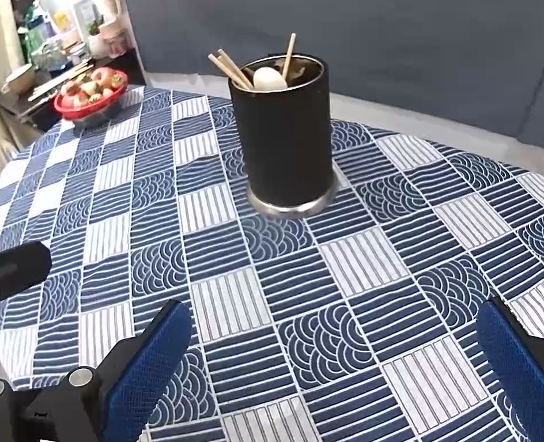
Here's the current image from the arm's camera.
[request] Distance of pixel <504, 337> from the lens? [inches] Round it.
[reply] The depth is 3 in.
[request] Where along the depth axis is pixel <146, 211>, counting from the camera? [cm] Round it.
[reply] Close to 47 cm.
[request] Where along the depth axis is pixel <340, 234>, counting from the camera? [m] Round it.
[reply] The camera is 0.39 m from pixel <340, 234>.
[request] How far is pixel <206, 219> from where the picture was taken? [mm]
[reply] 445 mm or so.
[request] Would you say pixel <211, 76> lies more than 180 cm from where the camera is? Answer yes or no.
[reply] No.
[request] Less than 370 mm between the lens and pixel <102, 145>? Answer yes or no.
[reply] No.
